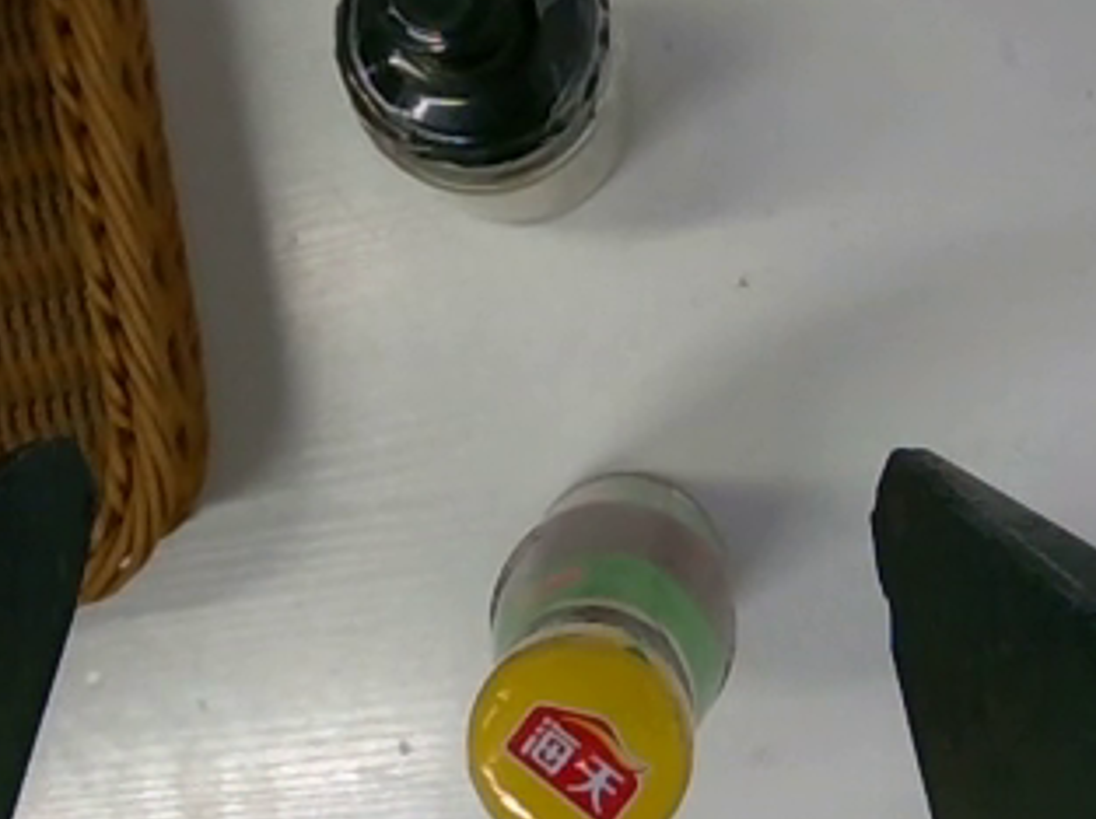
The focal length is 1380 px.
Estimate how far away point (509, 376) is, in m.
0.389
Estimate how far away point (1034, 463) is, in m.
0.372
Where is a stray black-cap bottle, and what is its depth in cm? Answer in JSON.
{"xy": [477, 54], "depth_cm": 27.0}
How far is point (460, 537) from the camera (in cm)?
38.9
